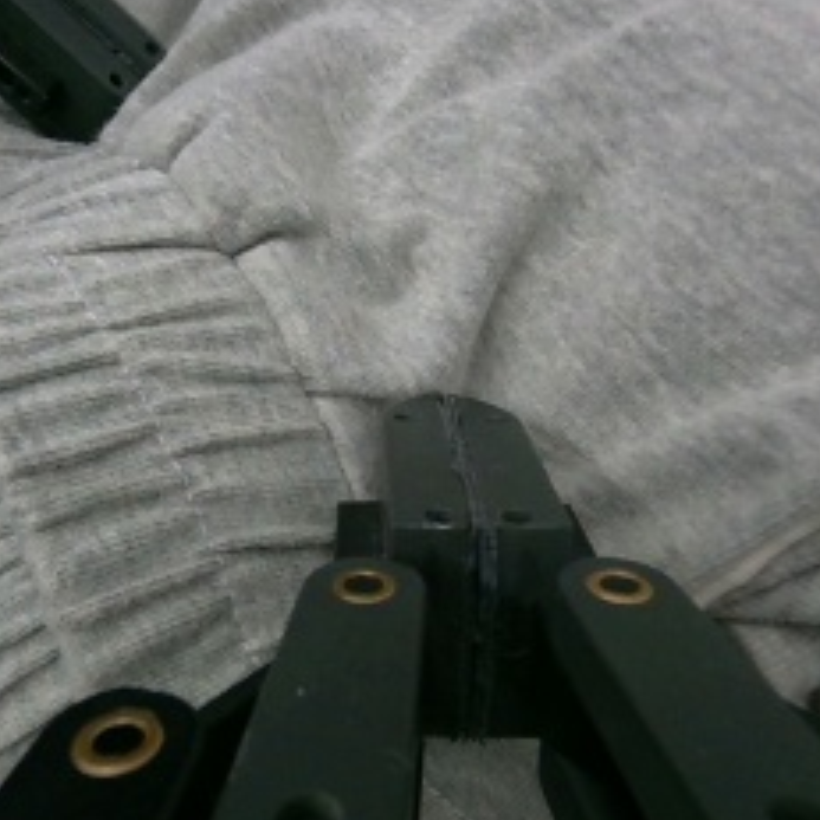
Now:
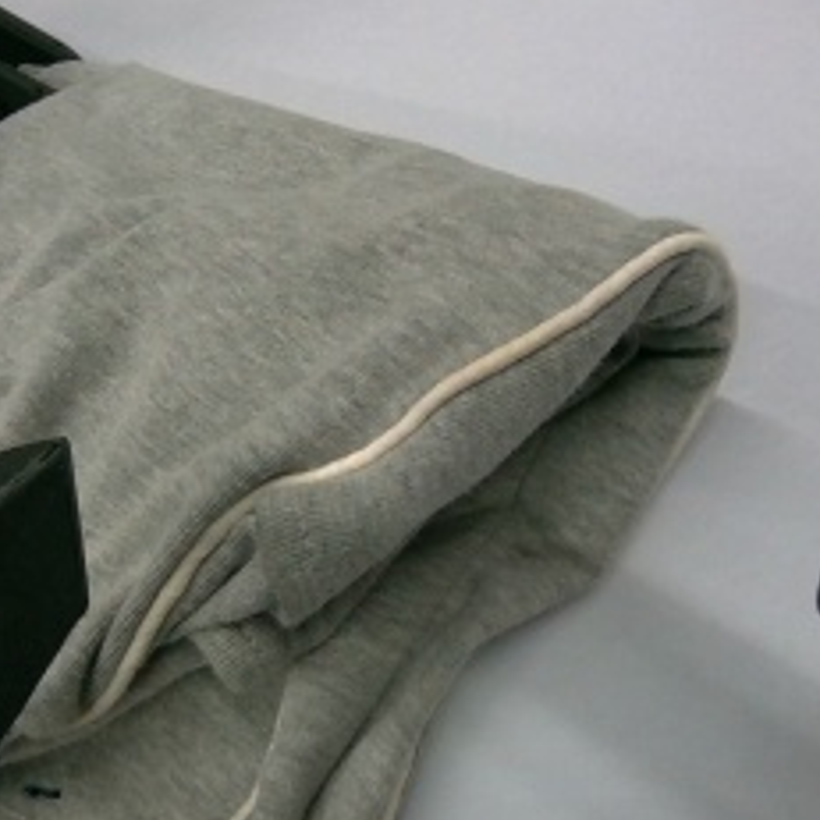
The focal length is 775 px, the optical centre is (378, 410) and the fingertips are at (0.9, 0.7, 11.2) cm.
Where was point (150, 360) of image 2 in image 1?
[645, 221]
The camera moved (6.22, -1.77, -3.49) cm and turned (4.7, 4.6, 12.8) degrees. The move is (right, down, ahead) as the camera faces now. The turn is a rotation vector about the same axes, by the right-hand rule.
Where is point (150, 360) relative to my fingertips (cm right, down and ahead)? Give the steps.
Match in image 1: (645, 221)
Lens distortion: small
Corrected for the turn = (645, 221) rotated by (-4.7, -4.6, -12.8) degrees = (534, 245)
Parallax in x = 534 - 150 = 384 px
Pixels from centre = 534 - 378 = 156 px
Depth = (focal length × move right - pixels from centre × move ahead) / parallax = (775 × 6.22 - 156 × (-3.49)) / 384 = (4820.5 - (-544.44)) / 384 = 5364.94 / 384 = 14.0 cm
Right of the camera = (x - centre x) × depth / focal length = (150 - 378) × 14.0 / 775 = -4.1 cm
Down from the camera = (y - centre y) × depth / focal length = (360 - 410) × 14.0 / 775 = -0.9 cm
From the fingertips = (right, down, depth) - fingertips = (-4.1, -0.9, 14.0) - (0.9, 0.7, 11.2) = (-5.0, -1.6, 2.8) cm
Between the fingers? no
